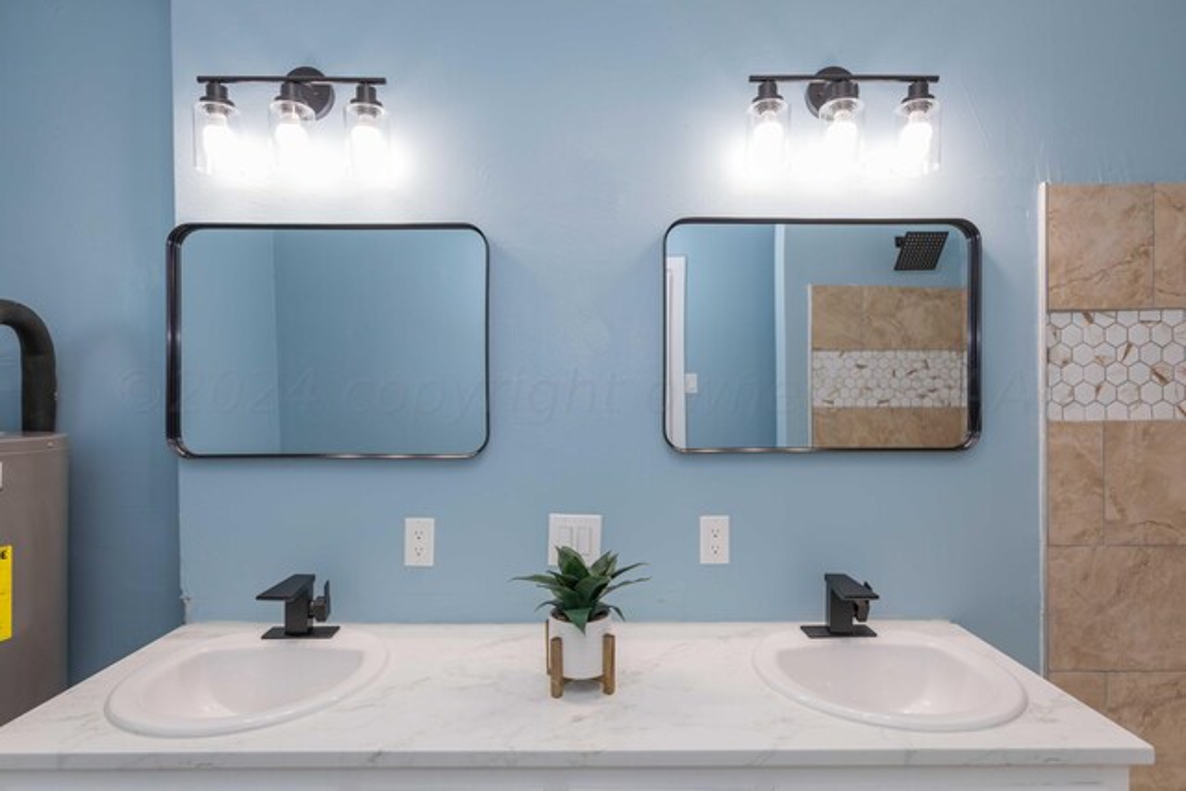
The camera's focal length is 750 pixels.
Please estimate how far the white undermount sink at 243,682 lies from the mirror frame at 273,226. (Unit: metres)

Roughly 1.0 m.

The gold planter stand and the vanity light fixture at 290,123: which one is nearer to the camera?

The gold planter stand.

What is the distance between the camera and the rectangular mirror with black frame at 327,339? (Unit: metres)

Roughly 1.7 m.

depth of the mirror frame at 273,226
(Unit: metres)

Roughly 1.7 m.

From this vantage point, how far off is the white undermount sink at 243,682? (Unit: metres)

Roughly 1.5 m.

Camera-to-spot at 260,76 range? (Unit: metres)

Roughly 1.6 m.

